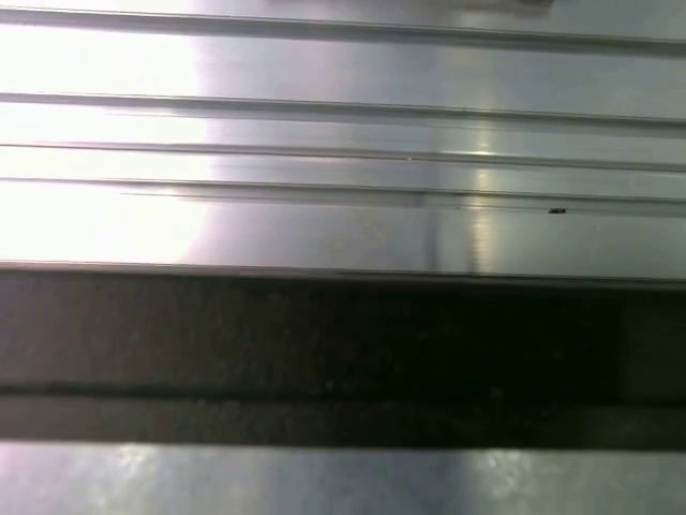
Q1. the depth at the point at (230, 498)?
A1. 17.4 centimetres

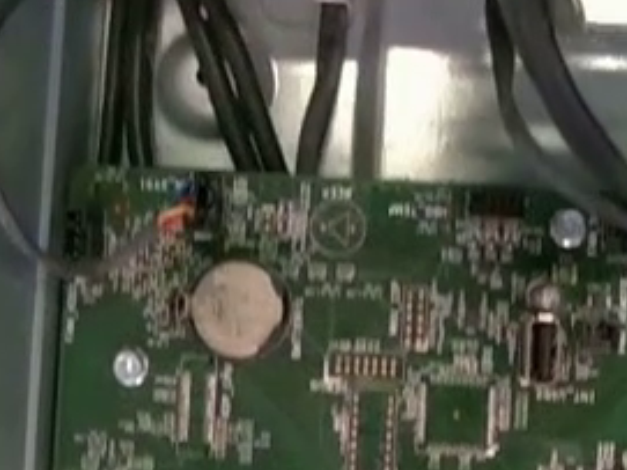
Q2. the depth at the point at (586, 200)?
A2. 19.3 centimetres

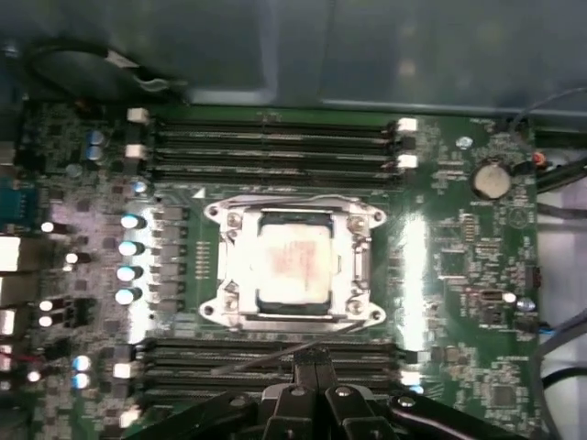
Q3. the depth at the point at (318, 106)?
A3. 21.3 centimetres

